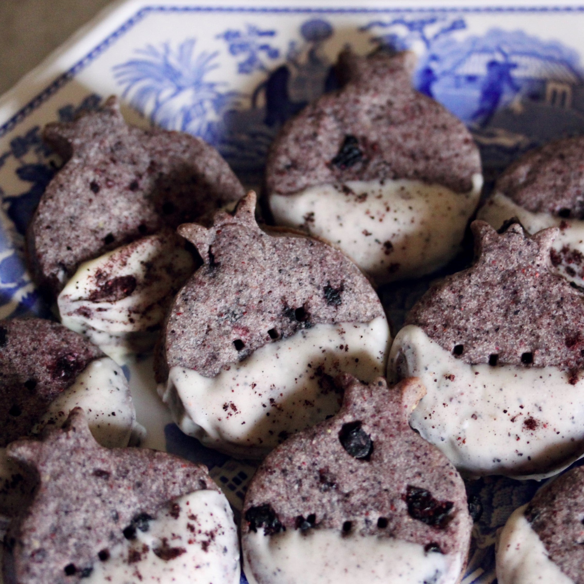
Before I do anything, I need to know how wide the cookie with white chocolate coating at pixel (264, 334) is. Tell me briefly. It's about 6.0 cm across.
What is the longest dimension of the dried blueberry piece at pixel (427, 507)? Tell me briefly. My estimate is 1.1 cm.
